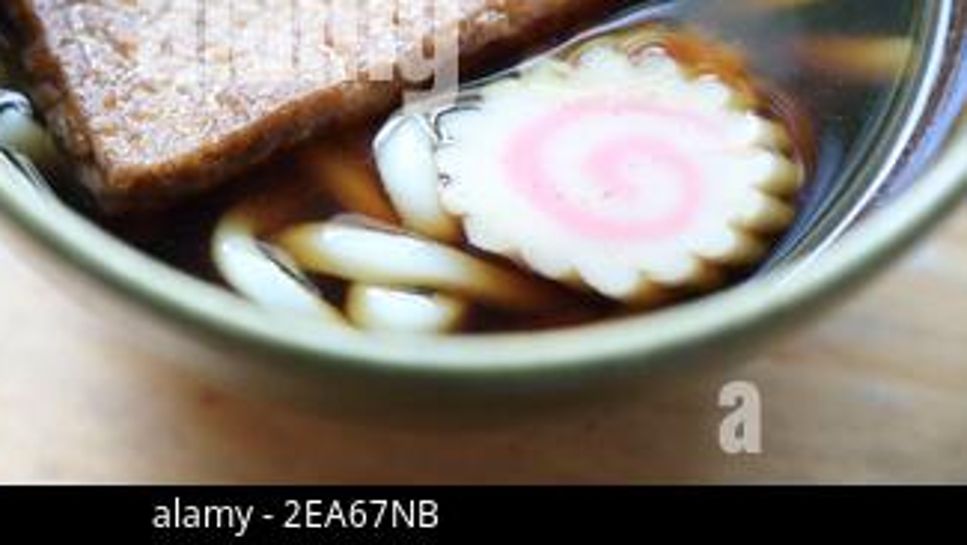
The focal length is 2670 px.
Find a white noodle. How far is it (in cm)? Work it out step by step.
Position in the image: (263, 272)
Edges: (215, 230), (340, 320)
Size in pixels = sqrt((340 - 215)^2 + (320 - 230)^2) = 154 px
Physical size ≈ 1.6 cm
Distance = focal length * physical size / size in pixels = 2670 * 1.6 / 154 = 27.7 cm
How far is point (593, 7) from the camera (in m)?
0.29
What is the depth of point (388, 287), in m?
0.28
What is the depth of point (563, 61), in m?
0.29
